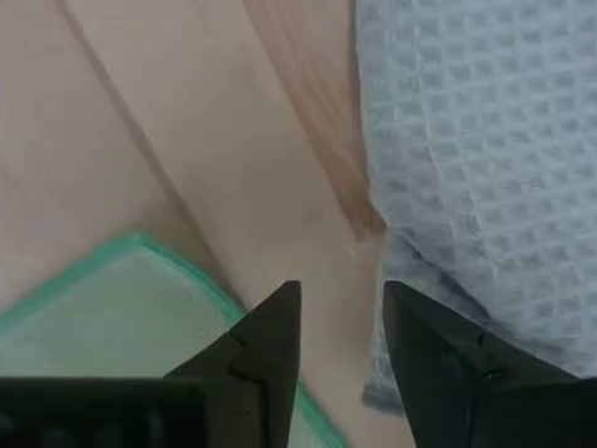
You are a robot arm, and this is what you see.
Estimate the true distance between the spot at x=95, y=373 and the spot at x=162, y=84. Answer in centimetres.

10.2

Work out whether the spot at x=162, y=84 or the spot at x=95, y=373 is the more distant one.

spot at x=95, y=373

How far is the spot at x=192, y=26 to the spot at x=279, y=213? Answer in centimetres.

6.0

